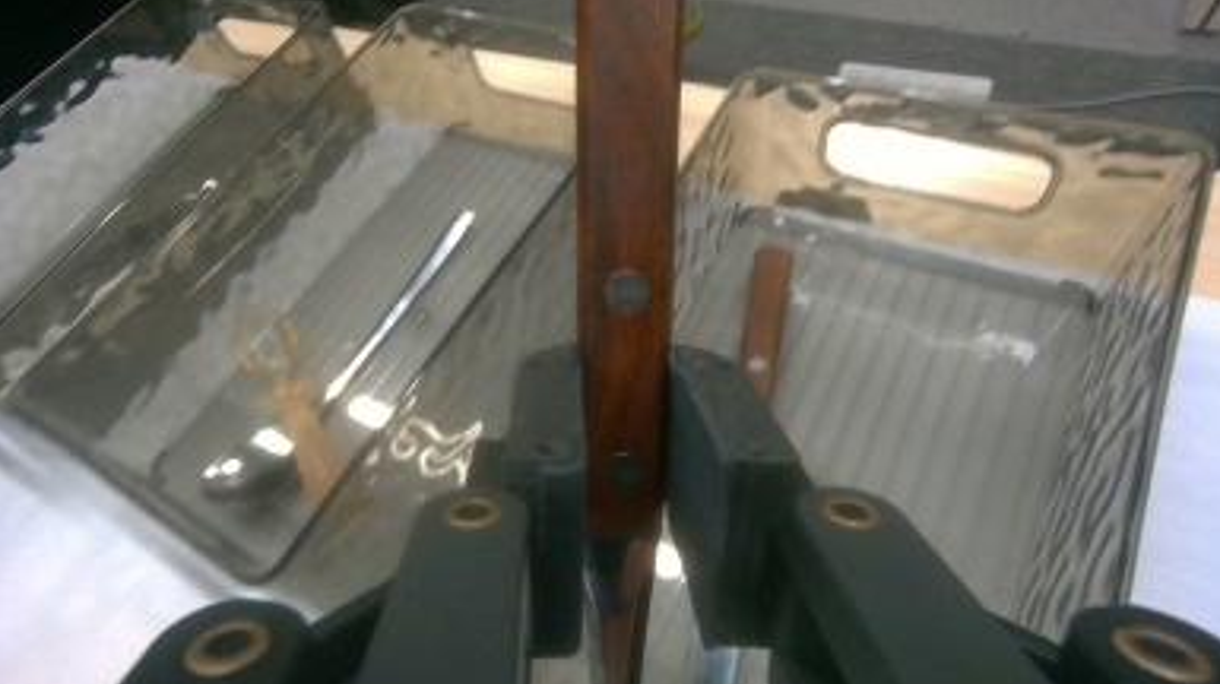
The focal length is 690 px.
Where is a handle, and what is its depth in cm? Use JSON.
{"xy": [625, 213], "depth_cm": 8.3}
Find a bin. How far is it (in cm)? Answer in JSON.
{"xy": [1145, 368], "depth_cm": 19.0}
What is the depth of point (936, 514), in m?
0.244
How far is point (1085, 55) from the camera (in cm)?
125.1
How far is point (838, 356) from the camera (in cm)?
28.5
